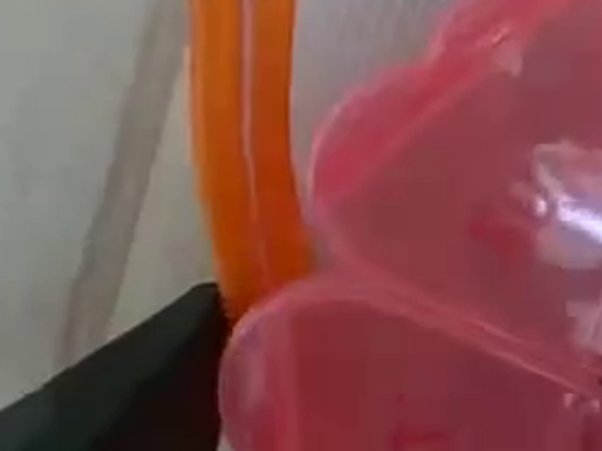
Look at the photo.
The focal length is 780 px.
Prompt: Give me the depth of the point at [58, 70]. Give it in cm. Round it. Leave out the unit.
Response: 11

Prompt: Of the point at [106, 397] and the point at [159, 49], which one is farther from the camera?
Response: point at [159, 49]

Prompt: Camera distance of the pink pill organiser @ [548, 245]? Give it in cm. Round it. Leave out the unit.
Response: 8

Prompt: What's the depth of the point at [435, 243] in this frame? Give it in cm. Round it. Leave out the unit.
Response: 8

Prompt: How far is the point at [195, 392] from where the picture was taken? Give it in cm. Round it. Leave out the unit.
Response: 9

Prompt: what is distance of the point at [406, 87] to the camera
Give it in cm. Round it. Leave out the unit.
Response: 9

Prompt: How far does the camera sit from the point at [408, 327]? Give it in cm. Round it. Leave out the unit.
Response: 8

